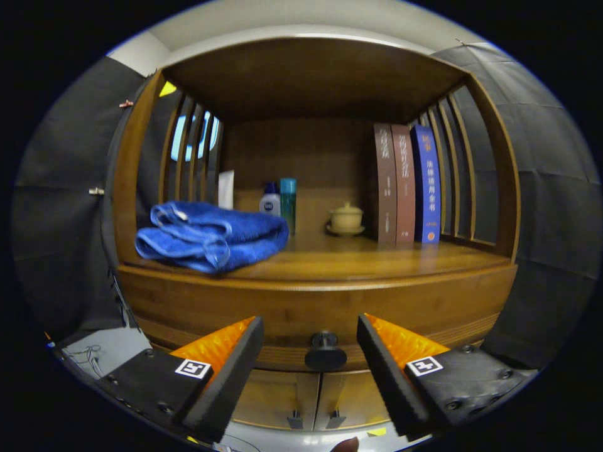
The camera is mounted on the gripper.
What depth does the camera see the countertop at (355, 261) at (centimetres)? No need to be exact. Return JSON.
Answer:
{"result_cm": 24}
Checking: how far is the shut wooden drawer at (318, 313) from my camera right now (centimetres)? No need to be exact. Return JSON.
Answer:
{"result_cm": 18}
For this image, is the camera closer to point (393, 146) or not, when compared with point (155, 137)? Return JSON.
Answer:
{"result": true}
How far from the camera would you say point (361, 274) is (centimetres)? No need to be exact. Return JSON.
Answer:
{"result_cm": 20}
